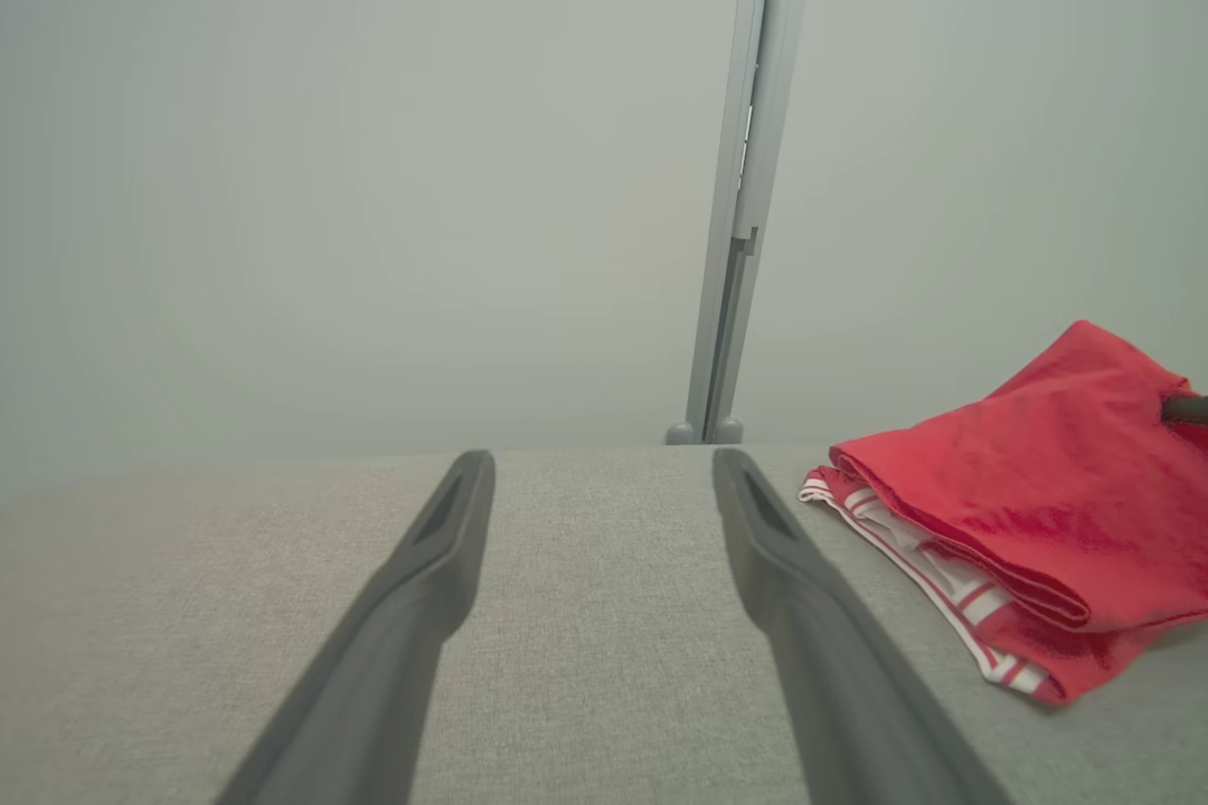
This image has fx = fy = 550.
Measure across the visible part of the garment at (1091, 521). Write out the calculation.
Actual span ~ 15.9 cm
Edges: (1015, 376), (1154, 639)
Apparent span = sqrt((1154 - 1015)**2 + (639 - 376)**2) = 297 px
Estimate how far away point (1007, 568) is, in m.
0.255
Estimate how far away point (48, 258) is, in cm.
51.6
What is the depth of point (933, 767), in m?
0.052
